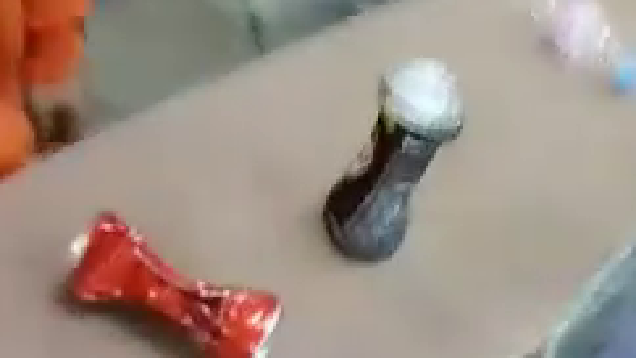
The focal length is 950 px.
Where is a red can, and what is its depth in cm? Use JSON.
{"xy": [172, 298], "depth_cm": 50.7}
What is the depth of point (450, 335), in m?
0.606
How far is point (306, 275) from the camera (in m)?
0.602
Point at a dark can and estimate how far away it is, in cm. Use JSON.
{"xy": [392, 164], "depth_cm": 56.8}
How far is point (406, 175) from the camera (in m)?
0.582
